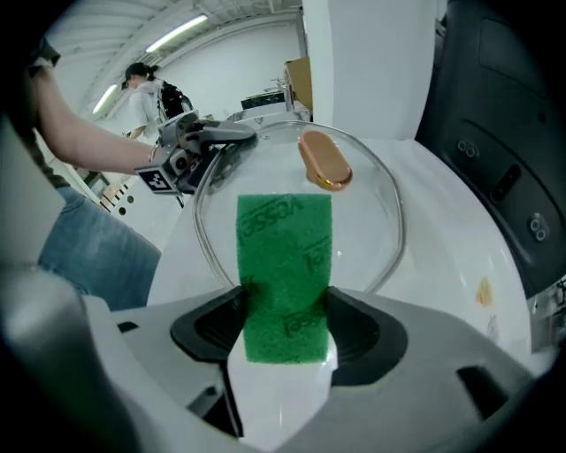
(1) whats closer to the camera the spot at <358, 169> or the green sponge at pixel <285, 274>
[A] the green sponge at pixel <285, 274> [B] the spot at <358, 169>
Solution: [A]
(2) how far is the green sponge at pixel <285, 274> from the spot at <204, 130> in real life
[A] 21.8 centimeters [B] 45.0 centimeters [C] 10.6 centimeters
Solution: [A]
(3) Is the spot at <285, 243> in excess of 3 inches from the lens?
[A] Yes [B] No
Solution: [A]
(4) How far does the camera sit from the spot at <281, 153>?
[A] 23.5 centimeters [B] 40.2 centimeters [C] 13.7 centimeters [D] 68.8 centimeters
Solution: [A]
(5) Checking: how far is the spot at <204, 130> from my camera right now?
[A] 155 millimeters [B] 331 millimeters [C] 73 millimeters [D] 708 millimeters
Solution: [A]
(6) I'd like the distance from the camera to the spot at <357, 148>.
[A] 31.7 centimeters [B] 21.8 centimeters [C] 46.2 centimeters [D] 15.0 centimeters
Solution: [B]
